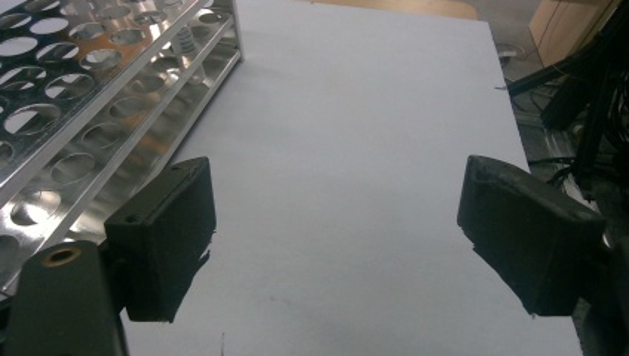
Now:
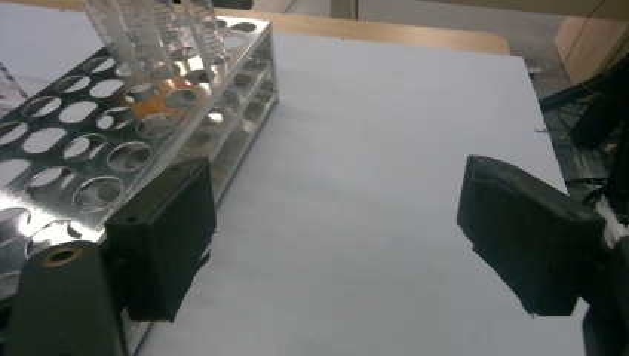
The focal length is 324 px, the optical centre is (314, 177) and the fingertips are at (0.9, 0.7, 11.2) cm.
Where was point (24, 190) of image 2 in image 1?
out of view
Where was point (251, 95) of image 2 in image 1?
[210, 46]
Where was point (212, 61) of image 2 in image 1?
[165, 4]
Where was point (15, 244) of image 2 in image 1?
out of view
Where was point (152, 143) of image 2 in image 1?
[94, 75]
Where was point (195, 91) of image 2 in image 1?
[144, 30]
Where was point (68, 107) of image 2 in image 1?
[6, 42]
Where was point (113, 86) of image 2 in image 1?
[56, 24]
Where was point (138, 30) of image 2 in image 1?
out of view
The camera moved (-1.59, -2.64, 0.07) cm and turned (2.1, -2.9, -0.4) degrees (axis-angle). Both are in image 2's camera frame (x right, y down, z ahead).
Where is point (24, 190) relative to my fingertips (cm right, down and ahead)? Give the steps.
Same point in image 1: out of view, so can't triangulate
Estimated depth ~ 13.7 cm
Right of the camera = (x - centre x) * depth / focal length = (24 - 314) * 13.7 / 324 = -12.3 cm
Down from the camera = (y - centre y) * depth / focal length = (190 - 177) * 13.7 / 324 = 0.5 cm
From the fingertips = (right, down, depth) - fingertips = (-12.3, 0.5, 13.7) - (0.9, 0.7, 11.2) = (-13.2, -0.2, 2.5) cm
Between the fingers? no
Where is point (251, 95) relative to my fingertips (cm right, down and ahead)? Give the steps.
Same point in image 1: (210, 46)
Lens distortion: small
Corrected for the turn = (210, 46) rotated by (-2.1, 2.9, 0.4) degrees = (230, 61)
Shift in y = 61 - 95 = -34 px
Pixels from centre = 61 - 177 = -116 px
Depth = (focal length * move down - pixels from centre * move ahead) / shift = (324 * (-2.64) - (-116) * 0.07) / (-34) = (-855.36 - (-8.12)) / (-34) = -847.24 / (-34) = 24.9 cm
Right of the camera = (x - centre x) * depth / focal length = (251 - 314) * 24.9 / 324 = -4.8 cm
Down from the camera = (y - centre y) * depth / focal length = (95 - 177) * 24.9 / 324 = -6.3 cm
From the fingertips = (right, down, depth) - fingertips = (-4.8, -6.3, 24.9) - (0.9, 0.7, 11.2) = (-5.7, -7.0, 13.7) cm
Between the fingers? no
